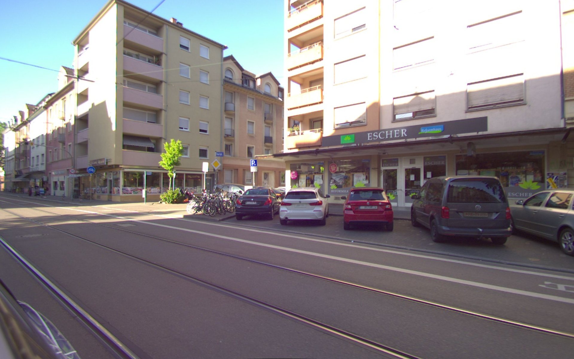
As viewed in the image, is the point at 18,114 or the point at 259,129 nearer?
the point at 259,129

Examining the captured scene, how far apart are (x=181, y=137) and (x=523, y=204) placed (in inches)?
1139

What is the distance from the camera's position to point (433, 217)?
864 cm

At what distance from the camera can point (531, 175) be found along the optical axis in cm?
1315

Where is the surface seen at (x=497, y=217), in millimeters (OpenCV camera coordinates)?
(5259, 927, 7316)

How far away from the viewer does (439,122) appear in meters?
13.5

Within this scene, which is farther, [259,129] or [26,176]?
[26,176]

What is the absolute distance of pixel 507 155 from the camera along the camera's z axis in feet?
54.5

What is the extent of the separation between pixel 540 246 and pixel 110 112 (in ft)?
100

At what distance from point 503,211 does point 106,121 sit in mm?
30483

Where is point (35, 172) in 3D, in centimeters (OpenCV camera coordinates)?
(-4284, -107, 5170)

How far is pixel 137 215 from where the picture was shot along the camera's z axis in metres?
15.8

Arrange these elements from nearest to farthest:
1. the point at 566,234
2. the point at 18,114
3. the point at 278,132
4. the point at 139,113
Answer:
1. the point at 566,234
2. the point at 139,113
3. the point at 278,132
4. the point at 18,114

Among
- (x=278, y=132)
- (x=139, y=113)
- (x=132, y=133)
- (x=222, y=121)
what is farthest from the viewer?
(x=278, y=132)

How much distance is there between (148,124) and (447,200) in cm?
2770

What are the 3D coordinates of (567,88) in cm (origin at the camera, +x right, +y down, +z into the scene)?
(1173, -359, 1229)

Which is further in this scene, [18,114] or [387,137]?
[18,114]

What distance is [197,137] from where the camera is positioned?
32554 mm

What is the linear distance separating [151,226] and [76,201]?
25.8m

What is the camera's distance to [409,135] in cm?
1439

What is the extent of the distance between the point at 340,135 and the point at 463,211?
9.95 meters

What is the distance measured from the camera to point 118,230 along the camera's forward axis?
1040 centimetres

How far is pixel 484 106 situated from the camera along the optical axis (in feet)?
46.8
